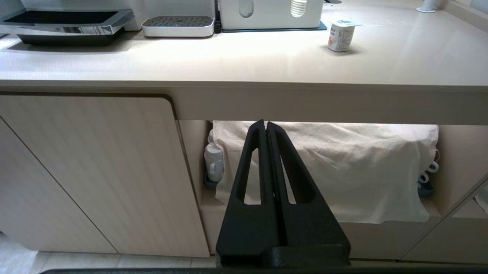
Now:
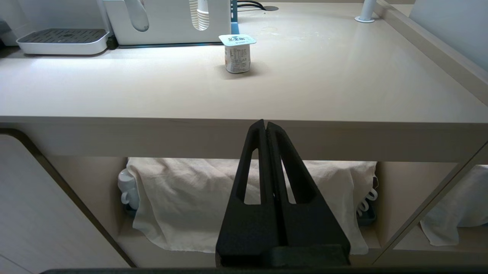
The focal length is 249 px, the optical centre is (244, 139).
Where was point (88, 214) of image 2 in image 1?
[190, 178]
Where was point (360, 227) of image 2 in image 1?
[420, 197]
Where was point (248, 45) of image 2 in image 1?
[354, 26]
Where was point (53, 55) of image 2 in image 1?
[169, 37]
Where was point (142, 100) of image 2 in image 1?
[274, 70]
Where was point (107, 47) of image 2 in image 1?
[214, 31]
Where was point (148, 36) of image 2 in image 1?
[249, 21]
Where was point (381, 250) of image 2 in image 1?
[440, 219]
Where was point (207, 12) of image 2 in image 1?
[304, 1]
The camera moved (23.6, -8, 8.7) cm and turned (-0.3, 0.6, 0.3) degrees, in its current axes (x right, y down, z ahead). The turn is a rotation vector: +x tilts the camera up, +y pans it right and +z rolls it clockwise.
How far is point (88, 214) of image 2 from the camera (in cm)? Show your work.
Match in image 1: (190, 178)
Lens distortion: small
Without the rotation = (190, 178) rotated by (0.3, -0.6, -0.3) degrees = (188, 177)
Parallax in x = 188 − 88 = 100 px
Pixels from centre = 188 − 244 = -56 px
Depth = (focal length × move right − pixels from centre × move ahead) ÷ parallax = (249 × 23.6 − (-56) × 8.7) ÷ 100 = (5876.4 − (-487.2)) ÷ 100 = 6363.6 ÷ 100 = 63.6 cm
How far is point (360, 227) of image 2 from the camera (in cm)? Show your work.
Match in image 1: (420, 197)
Lens distortion: small
Without the rotation = (420, 197) rotated by (0.3, -0.6, -0.3) degrees = (416, 194)
Parallax in x = 416 − 360 = 56 px
Pixels from centre = 416 − 244 = 172 px
Depth = (focal length × move right − pixels from centre × move ahead) ÷ parallax = (249 × 23.6 − 172 × 8.7) ÷ 56 = (5876.4 − 1496.4) ÷ 56 = 4380 ÷ 56 = 78.2 cm
